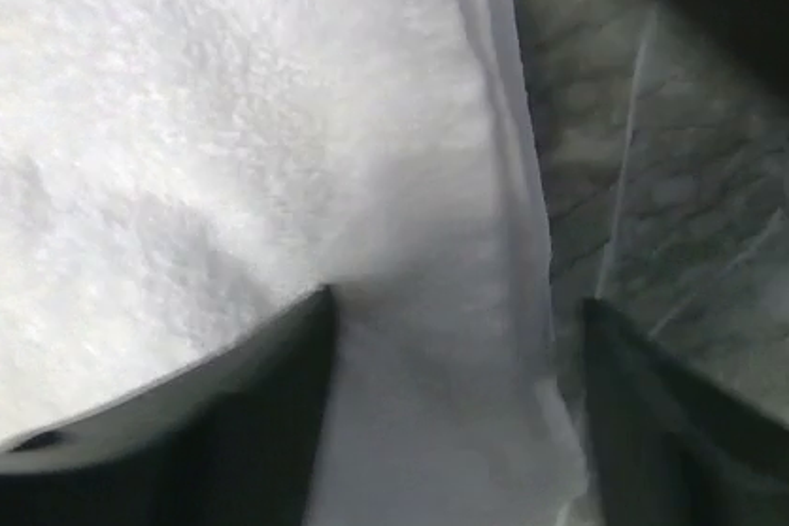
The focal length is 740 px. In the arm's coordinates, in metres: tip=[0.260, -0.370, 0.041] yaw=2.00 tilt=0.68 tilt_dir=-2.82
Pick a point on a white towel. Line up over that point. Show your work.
White towel: pixel (206, 74)
Where the gripper would land: (457, 312)
Offset right in the image ≈ -0.044 m
Offset up in the image ≈ 0.046 m
Image right, in the arm's axes = (cos(yaw), sin(yaw)) = (cos(2.00), sin(2.00)) = (-0.416, 0.909)
Image up, in the arm's axes = (-sin(yaw), cos(yaw)) = (-0.909, -0.416)
Move = offset right × image right + offset up × image up = -0.044 × (-0.416, 0.909) + 0.046 × (-0.909, -0.416) = (-0.024, -0.059) m
New position = tip + move = (0.260, -0.370) + (-0.024, -0.059) = (0.236, -0.429) m
Distance to move = √((-0.024)² + (-0.059)²) = 0.064 m
Lined up before the move (within 0.02 m)? 0.064 ≥ 0.02, so no
